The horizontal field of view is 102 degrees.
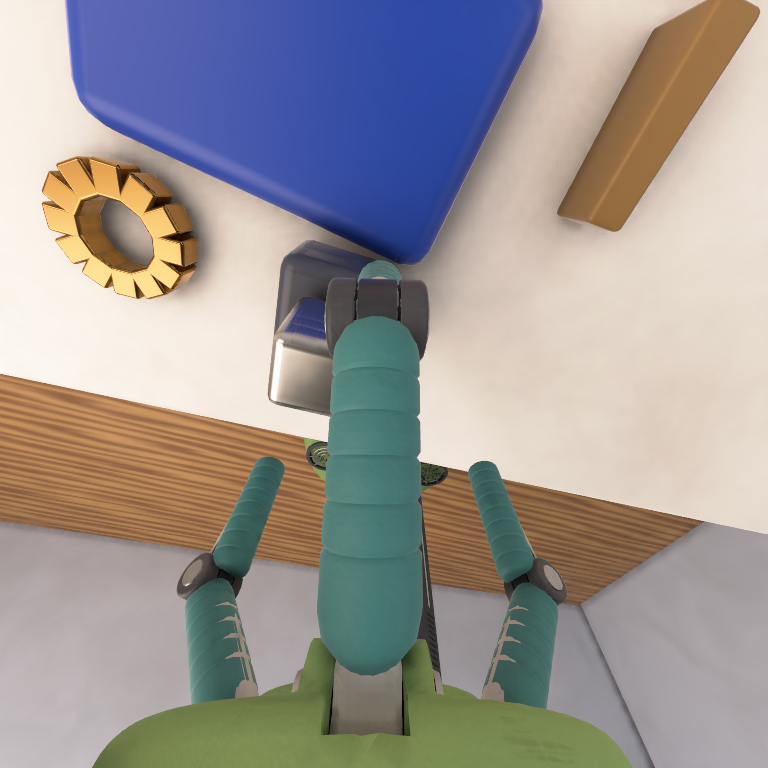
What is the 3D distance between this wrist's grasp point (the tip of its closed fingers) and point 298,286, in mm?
73

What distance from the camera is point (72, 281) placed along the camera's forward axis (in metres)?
0.207

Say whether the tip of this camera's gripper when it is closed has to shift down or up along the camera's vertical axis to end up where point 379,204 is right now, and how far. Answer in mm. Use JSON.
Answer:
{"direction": "up", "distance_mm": 105}

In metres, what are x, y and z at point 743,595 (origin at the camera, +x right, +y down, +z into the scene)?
(1.696, 0.998, 1.460)

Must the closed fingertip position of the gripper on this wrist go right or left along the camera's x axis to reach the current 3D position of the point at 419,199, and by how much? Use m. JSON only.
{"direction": "right", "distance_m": 0.020}

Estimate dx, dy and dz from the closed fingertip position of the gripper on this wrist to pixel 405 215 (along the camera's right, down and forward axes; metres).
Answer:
(0.014, -0.101, 0.026)

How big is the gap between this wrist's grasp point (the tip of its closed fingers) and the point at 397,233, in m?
0.099

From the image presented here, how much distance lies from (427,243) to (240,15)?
114 millimetres

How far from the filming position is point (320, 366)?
0.369ft

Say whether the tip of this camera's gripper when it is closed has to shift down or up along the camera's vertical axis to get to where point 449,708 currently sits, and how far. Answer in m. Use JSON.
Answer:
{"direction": "down", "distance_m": 0.019}

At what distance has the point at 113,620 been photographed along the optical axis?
1.507 m

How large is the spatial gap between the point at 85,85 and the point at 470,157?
170 millimetres

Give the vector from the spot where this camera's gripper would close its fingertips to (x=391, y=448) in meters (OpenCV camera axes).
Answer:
(0.004, -0.007, -0.092)

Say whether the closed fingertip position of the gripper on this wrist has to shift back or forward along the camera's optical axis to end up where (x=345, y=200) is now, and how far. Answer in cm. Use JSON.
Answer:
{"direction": "forward", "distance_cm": 2.2}

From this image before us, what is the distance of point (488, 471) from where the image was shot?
0.138 meters

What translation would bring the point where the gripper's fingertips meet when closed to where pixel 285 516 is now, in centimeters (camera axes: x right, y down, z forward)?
(-52.5, 69.5, 152.6)

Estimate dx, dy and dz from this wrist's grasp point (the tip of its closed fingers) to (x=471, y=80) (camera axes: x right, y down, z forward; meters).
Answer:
(0.039, -0.142, -0.002)

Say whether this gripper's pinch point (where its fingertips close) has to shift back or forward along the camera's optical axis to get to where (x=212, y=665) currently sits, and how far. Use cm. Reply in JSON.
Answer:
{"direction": "back", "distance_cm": 5.5}

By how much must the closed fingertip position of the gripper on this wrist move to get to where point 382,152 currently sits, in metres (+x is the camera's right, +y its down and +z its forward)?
(0.002, -0.122, 0.011)

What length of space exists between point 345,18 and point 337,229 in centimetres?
7.5
